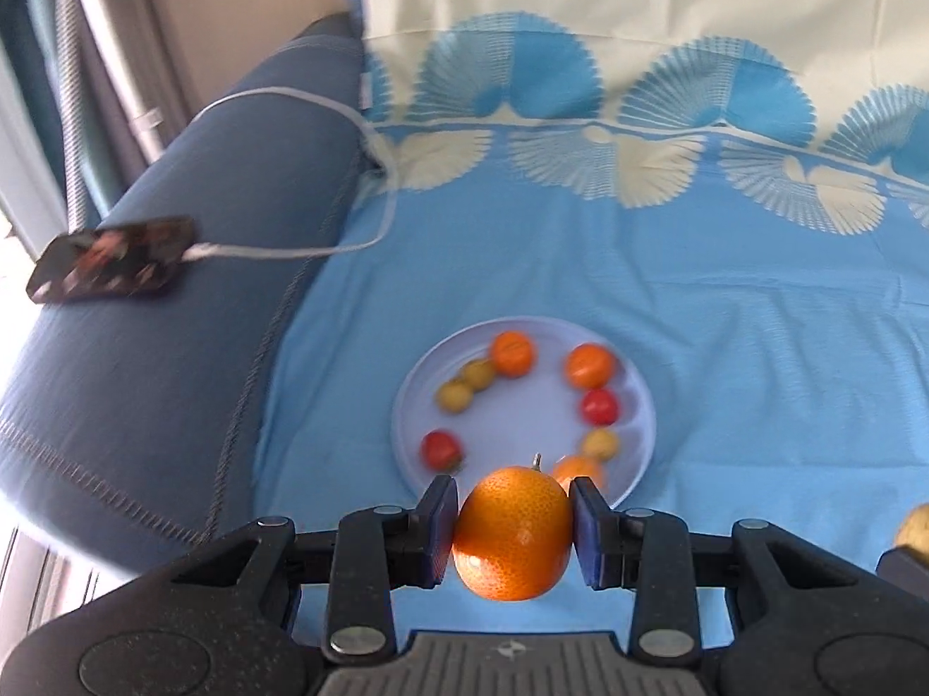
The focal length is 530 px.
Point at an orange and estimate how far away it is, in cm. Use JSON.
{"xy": [513, 537], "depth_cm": 12.5}
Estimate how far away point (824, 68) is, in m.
0.54
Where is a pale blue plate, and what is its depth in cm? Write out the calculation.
Location: (516, 419)
Edge pixels: (394, 406), (654, 413)
Size in pixels = √((654 − 394)² + (413 − 406)²) = 260 px
Physical size ≈ 19.9 cm
Depth = focal length × physical size / size in pixels = 530 × 19.9 / 260 = 40.6 cm
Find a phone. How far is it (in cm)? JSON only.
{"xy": [125, 260], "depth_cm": 30.0}
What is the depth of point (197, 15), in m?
0.69
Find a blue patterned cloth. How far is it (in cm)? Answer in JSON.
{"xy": [857, 333], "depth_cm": 45.9}
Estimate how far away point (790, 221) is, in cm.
56.3
